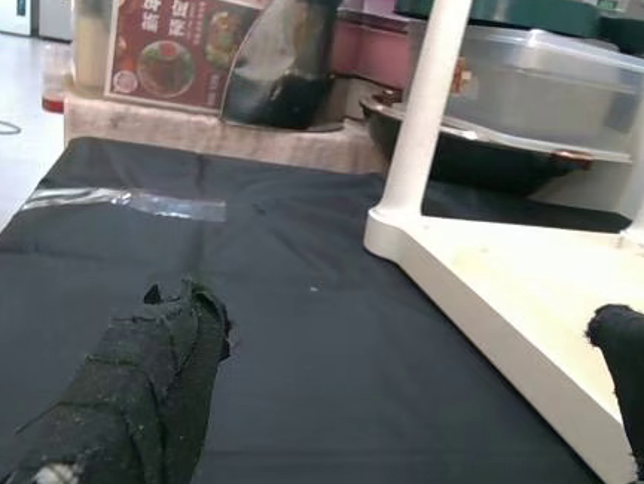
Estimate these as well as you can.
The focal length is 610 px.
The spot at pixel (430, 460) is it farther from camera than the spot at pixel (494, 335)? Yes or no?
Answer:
no
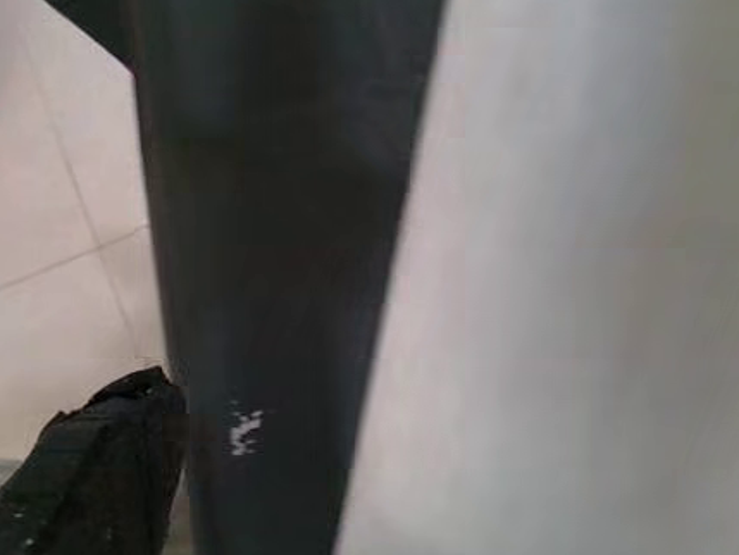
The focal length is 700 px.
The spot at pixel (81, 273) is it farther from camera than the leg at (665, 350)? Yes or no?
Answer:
yes
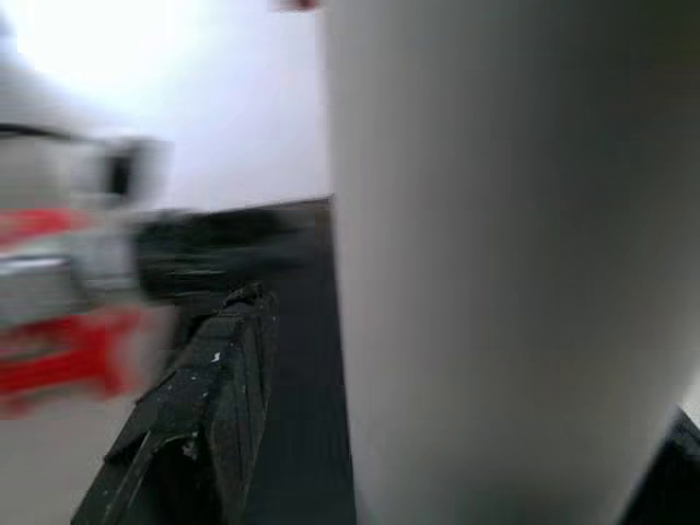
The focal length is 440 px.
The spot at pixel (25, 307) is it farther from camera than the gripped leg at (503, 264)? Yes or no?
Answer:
yes
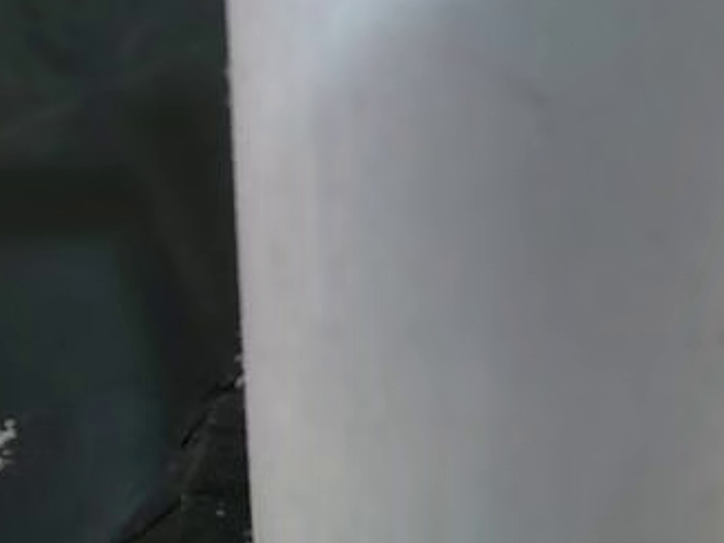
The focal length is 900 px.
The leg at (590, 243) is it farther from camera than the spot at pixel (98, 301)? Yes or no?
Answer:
no
